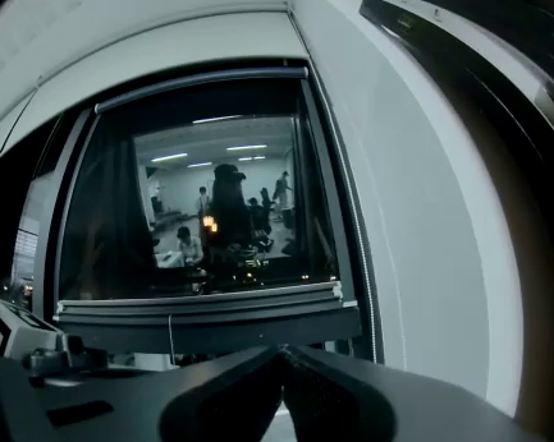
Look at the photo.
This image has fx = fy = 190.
1. Camera distance of the spot at pixel (411, 148)? No need to be exact. Reply in plain English.
The camera sees the spot at pixel (411, 148) at a depth of 273mm.
2. If I'm looking through this camera, how far away is the spot at pixel (372, 258)? No need to be exact. Reply in plain English.
From the lens, the spot at pixel (372, 258) is about 394mm away.
3. Checking: how far is the spot at pixel (132, 113) from my camera right now? No need to be exact. Reply in plain English.
The estimated depth of the spot at pixel (132, 113) from the camera is 676mm.
4. Who's closer to the camera, the spot at pixel (340, 337) or the spot at pixel (416, 206)? Reply in plain English.
Of the spot at pixel (416, 206) and the spot at pixel (340, 337), the one nearer the lens is the spot at pixel (416, 206).
5. If you stretched a string from the spot at pixel (416, 206) straight to the spot at pixel (411, 148), how long would it be? No need to be exact. Reply in plain English.
Between the spot at pixel (416, 206) and the spot at pixel (411, 148), the distance is 94mm.
